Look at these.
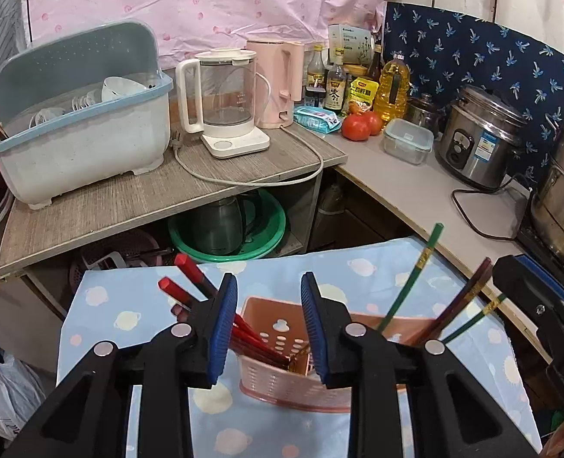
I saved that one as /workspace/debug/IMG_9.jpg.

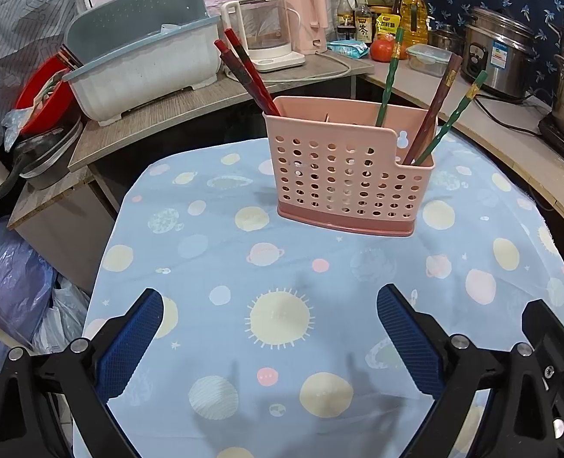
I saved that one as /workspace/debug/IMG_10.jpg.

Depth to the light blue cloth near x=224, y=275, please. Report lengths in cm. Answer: 30.3 cm
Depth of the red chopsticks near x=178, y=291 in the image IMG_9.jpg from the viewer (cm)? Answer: 13.1 cm
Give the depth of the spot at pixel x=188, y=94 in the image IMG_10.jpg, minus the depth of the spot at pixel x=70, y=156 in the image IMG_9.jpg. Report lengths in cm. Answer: 21.5 cm
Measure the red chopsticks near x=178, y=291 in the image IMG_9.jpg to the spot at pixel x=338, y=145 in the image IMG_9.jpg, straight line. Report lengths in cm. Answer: 66.4 cm
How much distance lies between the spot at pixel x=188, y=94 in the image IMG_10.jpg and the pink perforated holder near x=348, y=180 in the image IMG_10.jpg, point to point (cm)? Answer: 49.5 cm
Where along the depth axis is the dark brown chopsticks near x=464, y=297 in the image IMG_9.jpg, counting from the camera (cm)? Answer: 19.0 cm
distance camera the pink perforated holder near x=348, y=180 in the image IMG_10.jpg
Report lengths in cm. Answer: 28.1 cm
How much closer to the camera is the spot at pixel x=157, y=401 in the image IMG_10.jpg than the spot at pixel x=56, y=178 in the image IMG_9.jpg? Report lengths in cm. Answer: 15.2 cm
